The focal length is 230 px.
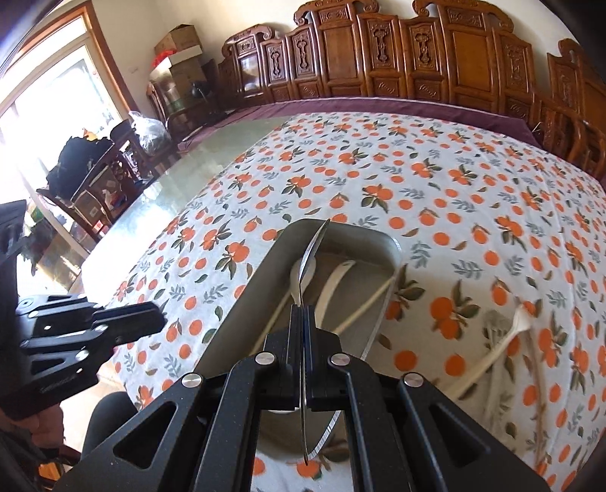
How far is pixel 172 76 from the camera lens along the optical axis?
46.34 inches

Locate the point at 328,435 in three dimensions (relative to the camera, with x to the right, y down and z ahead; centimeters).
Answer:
(1.7, 11.5, 11.5)

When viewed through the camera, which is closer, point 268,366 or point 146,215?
point 268,366

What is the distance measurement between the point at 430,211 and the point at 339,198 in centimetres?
13.3

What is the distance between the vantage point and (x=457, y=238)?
0.781 feet

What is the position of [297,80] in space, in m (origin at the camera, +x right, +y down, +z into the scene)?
(-0.029, -1.090, 1.155)

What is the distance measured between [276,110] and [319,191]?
42.96 inches

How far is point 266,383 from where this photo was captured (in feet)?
0.231

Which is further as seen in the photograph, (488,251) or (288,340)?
(488,251)

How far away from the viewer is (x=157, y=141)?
4.500 ft

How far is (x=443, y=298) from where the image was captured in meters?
0.202

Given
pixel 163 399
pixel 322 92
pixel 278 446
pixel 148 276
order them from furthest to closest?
pixel 322 92 → pixel 148 276 → pixel 278 446 → pixel 163 399

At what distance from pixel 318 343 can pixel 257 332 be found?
0.155 metres

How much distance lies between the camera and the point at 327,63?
0.990 meters

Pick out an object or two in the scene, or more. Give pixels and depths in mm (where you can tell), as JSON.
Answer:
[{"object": "tray", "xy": [242, 298], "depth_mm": 206}, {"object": "metal spoon", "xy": [311, 253]}]

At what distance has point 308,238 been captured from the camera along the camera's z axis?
25.7cm

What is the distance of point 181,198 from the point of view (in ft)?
1.632

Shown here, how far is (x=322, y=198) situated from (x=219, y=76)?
6.179ft
